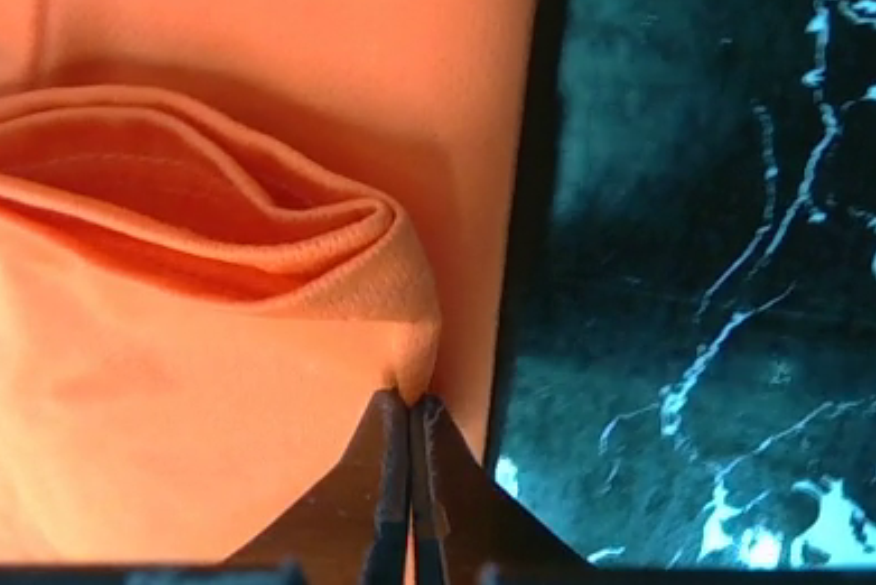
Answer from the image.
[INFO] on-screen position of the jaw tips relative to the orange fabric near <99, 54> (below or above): below
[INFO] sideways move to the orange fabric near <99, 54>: 2 inches to the left
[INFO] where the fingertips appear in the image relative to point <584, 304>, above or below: below
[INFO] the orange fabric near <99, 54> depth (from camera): 6 inches
